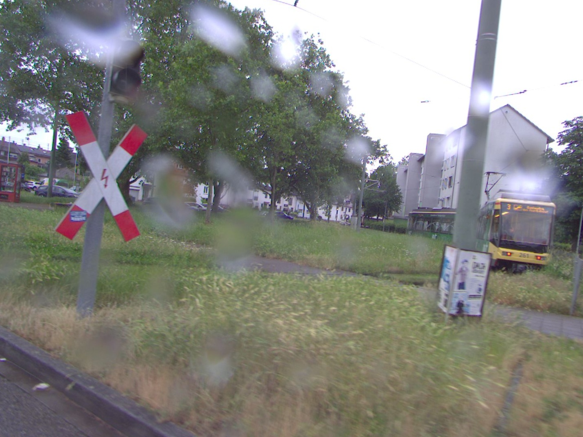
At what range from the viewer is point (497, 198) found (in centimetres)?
1570

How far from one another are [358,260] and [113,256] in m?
6.77

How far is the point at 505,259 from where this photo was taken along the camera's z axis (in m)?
14.6

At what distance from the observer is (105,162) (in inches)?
170

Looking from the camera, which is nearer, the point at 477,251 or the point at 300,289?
the point at 477,251

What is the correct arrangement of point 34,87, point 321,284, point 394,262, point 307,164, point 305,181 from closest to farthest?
point 321,284, point 394,262, point 34,87, point 307,164, point 305,181

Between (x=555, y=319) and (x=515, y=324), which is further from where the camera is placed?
(x=555, y=319)

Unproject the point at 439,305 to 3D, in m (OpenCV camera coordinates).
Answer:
(2.13, 1.21, 5.60)

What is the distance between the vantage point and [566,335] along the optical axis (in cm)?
570

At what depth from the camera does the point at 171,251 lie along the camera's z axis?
961 centimetres

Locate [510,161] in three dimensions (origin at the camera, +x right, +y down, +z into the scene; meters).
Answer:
(27.58, -6.96, 48.70)

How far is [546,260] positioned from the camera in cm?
1417

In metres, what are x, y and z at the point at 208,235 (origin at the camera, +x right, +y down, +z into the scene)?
(-2.86, 0.57, 14.32)

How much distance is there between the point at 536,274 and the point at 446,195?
43376 mm

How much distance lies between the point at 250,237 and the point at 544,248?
35.5 ft

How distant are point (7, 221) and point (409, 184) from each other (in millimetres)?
71981

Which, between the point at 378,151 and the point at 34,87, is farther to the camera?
the point at 378,151

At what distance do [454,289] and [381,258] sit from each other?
24.1 feet

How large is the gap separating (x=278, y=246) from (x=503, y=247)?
28.6 ft

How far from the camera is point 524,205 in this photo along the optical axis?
49.3ft

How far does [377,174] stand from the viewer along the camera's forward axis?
239 ft

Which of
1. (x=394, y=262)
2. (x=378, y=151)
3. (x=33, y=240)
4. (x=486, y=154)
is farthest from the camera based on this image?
(x=378, y=151)

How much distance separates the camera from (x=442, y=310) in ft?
18.5
